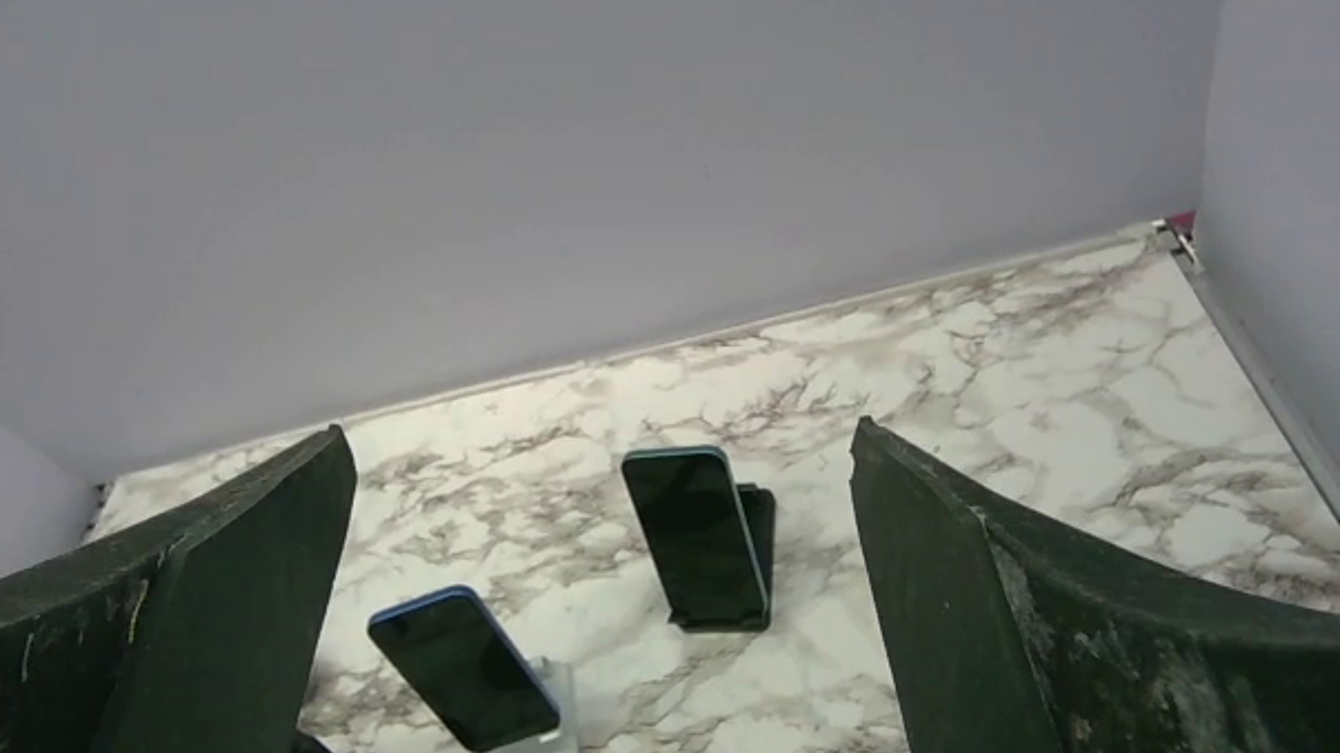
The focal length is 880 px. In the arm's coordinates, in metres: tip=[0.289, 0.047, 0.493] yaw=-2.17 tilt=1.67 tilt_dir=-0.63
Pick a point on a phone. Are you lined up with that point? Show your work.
Phone: pixel (443, 640)
Spot straight below the gripper: below the picture
Offset right in the picture: about -0.233 m
Offset up in the picture: about 0.158 m
Picture right, in the arm's axes = (cos(yaw), sin(yaw)) = (cos(-2.17), sin(-2.17)) = (-0.564, -0.826)
Picture up, in the arm's axes = (-sin(yaw), cos(yaw)) = (0.826, -0.564)
Move = offset right * picture right + offset up * picture up = -0.233 * (-0.564, -0.826) + 0.158 * (0.826, -0.564) = (0.262, 0.103) m
Target = tip + move = (0.289, 0.047) + (0.262, 0.103) = (0.551, 0.150) m
Length of the move = sqrt(0.262^2 + 0.103^2) = 0.282 m
Lined up (within 0.02 m)? 0.282 >= 0.02, so no
